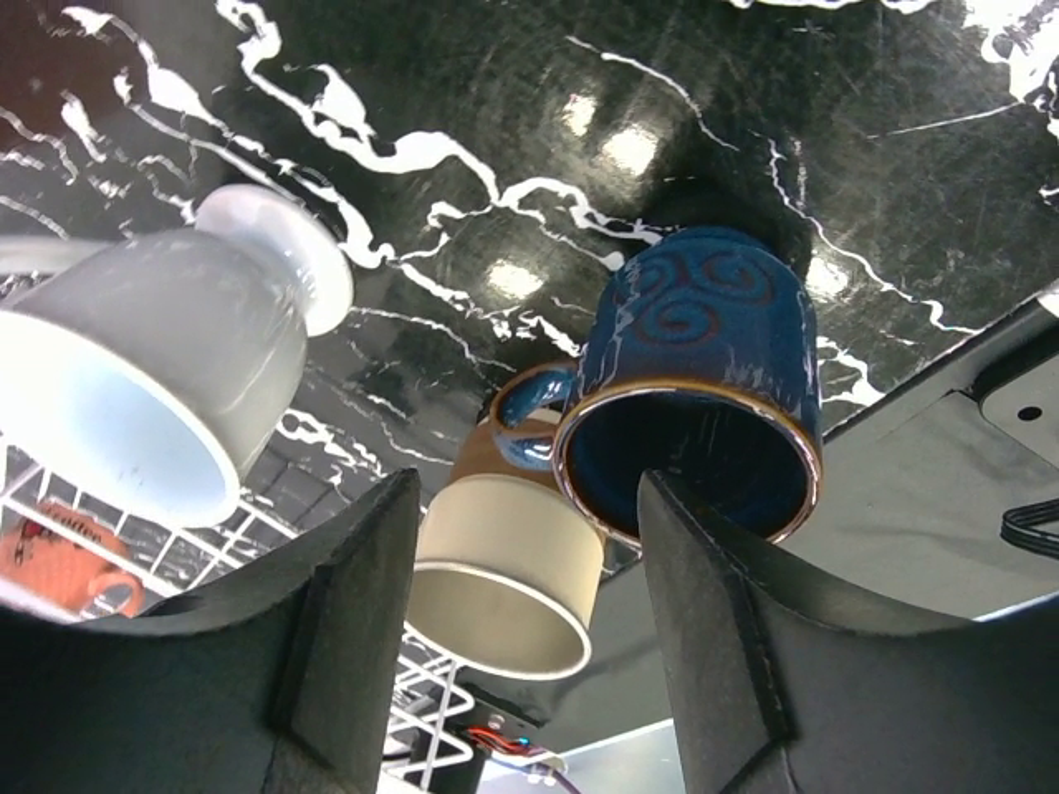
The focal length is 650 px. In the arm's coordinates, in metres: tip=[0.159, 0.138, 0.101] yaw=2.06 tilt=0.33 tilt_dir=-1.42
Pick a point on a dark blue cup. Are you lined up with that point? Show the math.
Dark blue cup: at (692, 384)
Spot straight below the gripper: (546, 445)
Gap right in the image ≈ 0.031 m
Gap up in the image ≈ 0.026 m
Image right, in the arm's axes = (cos(yaw), sin(yaw)) = (cos(2.06), sin(2.06)) = (-0.470, 0.883)
Image up, in the arm's axes = (-sin(yaw), cos(yaw)) = (-0.883, -0.470)
Move = gap right × image right + gap up × image up = 0.031 × (-0.470, 0.883) + 0.026 × (-0.883, -0.470) = (-0.038, 0.015) m
Goal = tip + move = (0.159, 0.138) + (-0.038, 0.015) = (0.121, 0.153) m
Distance to move = √((-0.038)² + 0.015²) = 0.041 m
Lined up (within 0.02 m)? 0.041 ≥ 0.02, so no
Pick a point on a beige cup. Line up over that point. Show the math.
Beige cup: at (508, 561)
Spot straight below the gripper: (546, 445)
Gap right in the image ≈ -0.014 m
Gap up in the image ≈ -0.065 m
Image right, in the arm's axes = (cos(yaw), sin(yaw)) = (cos(2.06), sin(2.06)) = (-0.470, 0.883)
Image up, in the arm's axes = (-sin(yaw), cos(yaw)) = (-0.883, -0.470)
Move = gap right × image right + gap up × image up = -0.014 × (-0.470, 0.883) + (-0.065) × (-0.883, -0.470) = (0.064, 0.018) m
Goal = tip + move = (0.159, 0.138) + (0.064, 0.018) = (0.223, 0.156) m
Distance to move = √(0.064² + 0.018²) = 0.066 m
Lined up already (within 0.02 m)? 0.066 ≥ 0.02, so no
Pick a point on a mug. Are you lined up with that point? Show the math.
Mug: at (45, 563)
Spot straight below the gripper: (546, 445)
Gap right in the image ≈ -0.321 m
Gap up in the image ≈ -0.220 m
Image right, in the arm's axes = (cos(yaw), sin(yaw)) = (cos(2.06), sin(2.06)) = (-0.470, 0.883)
Image up, in the arm's axes = (-sin(yaw), cos(yaw)) = (-0.883, -0.470)
Move = gap right × image right + gap up × image up = -0.321 × (-0.470, 0.883) + (-0.220) × (-0.883, -0.470) = (0.345, -0.180) m
Goal = tip + move = (0.159, 0.138) + (0.345, -0.180) = (0.504, -0.042) m
Distance to move = √(0.345² + (-0.180)²) = 0.389 m
Lined up (within 0.02 m)? 0.389 ≥ 0.02, so no
